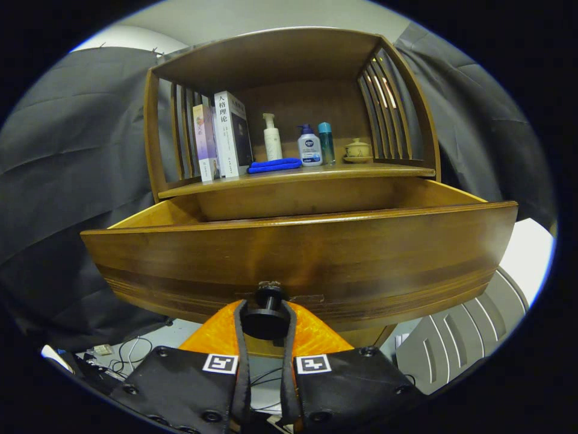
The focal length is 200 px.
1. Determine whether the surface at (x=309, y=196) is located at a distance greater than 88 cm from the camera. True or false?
False.
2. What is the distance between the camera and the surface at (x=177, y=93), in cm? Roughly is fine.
38 cm or so.
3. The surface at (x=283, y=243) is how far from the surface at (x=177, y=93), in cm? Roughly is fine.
Estimated: 58 cm.
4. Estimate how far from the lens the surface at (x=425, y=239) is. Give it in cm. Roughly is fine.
I'd estimate 14 cm.
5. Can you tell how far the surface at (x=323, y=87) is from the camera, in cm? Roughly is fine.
52 cm from the camera.
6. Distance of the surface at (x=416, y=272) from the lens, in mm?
Around 149 mm.
